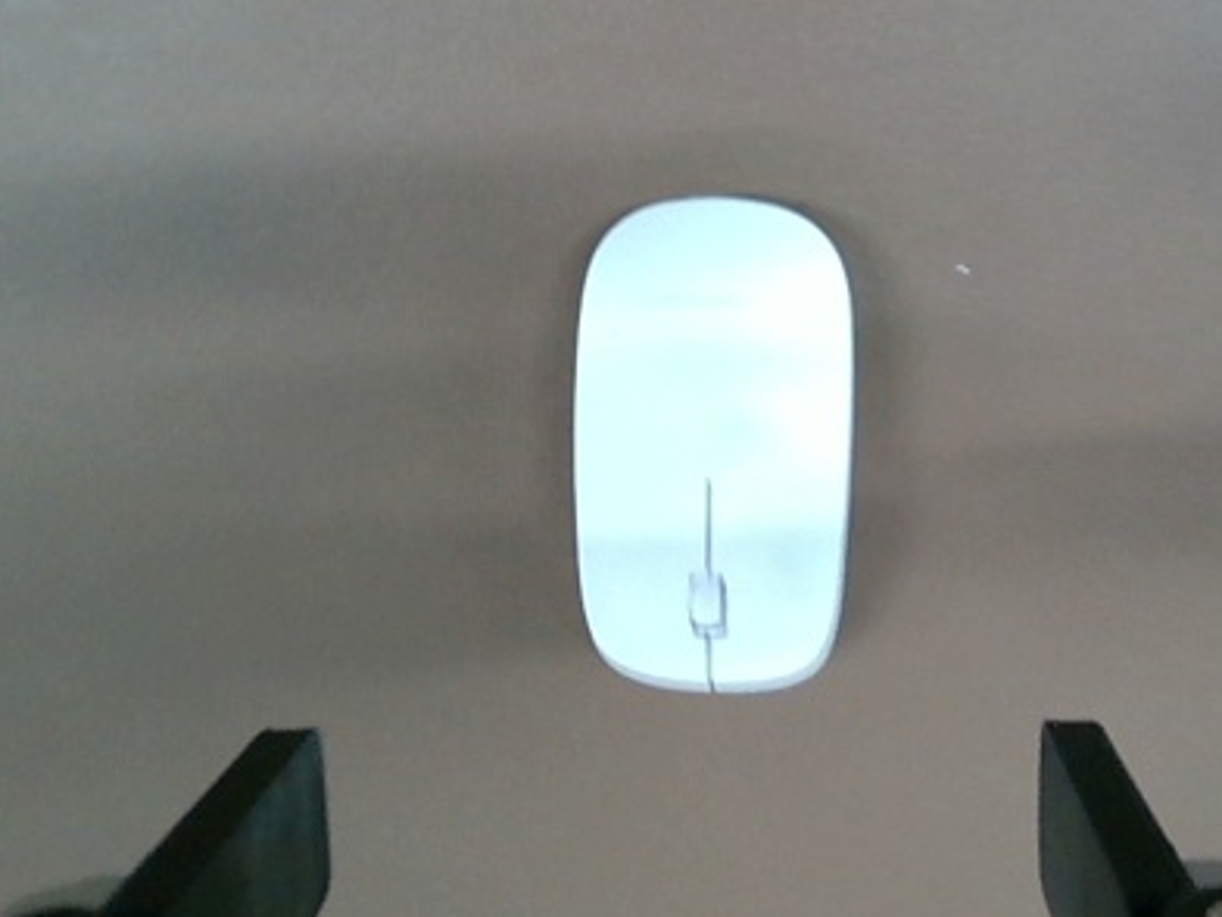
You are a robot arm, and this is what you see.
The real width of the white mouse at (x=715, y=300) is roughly 0.06 m.
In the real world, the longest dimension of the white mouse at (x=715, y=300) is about 0.11 m.
